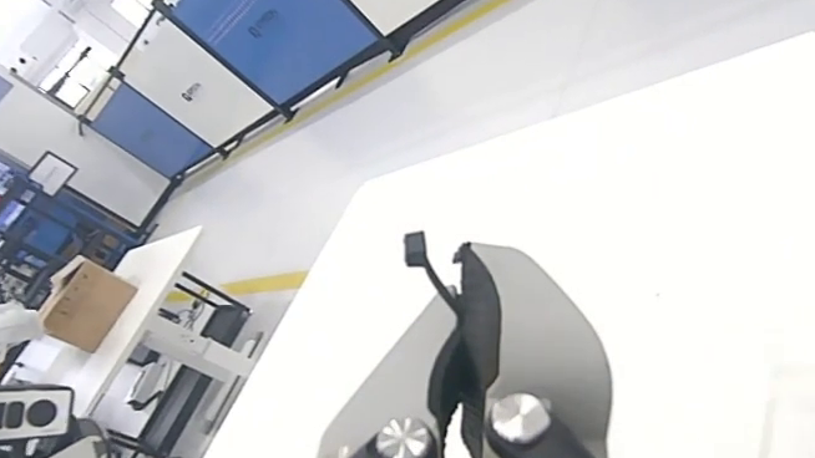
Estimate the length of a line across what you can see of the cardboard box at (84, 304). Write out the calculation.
Physical size ≈ 23.1 cm
Edges: (64, 341), (104, 269)
Size in pixels = sqrt((104 - 64)^2 + (341 - 269)^2) = 82 px
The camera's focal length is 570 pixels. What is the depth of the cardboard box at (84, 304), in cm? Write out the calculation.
Depth = focal length * physical size / size in pixels = 570 * 23.1 / 82 = 160.6 cm
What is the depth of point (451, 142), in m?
2.186
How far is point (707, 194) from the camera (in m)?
0.400
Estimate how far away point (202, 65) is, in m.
3.677
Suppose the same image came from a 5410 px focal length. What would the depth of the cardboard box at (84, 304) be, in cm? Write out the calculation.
Depth = focal length * physical size / size in pixels = 5410 * 23.1 / 82 = 1524.0 cm
